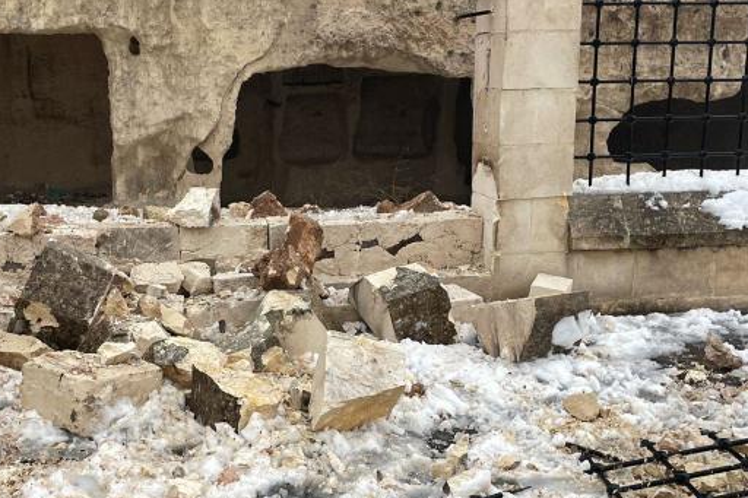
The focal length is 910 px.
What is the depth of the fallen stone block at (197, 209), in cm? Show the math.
Edges: (168, 213), (219, 213)
Actual size ~ 31.5 cm
Size in the image = 219 - 168 = 51 px
Distance = focal length * actual size / size in the image = 910 * 31.5 / 51 = 562.1 cm
